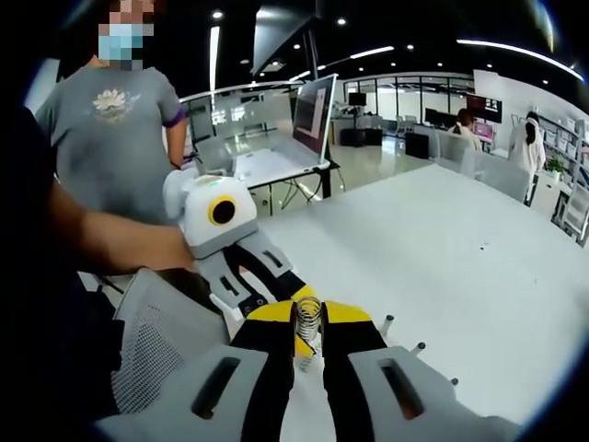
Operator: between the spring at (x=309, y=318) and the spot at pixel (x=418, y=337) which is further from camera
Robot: the spot at pixel (x=418, y=337)
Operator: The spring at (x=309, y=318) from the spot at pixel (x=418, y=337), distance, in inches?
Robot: 9.8 inches
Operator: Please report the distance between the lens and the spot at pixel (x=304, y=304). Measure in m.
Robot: 0.109 meters
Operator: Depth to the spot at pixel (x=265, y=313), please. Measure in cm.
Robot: 9.0 centimeters
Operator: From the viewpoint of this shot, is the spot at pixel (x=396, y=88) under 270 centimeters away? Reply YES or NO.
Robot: NO
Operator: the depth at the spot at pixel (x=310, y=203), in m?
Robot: 0.650 meters
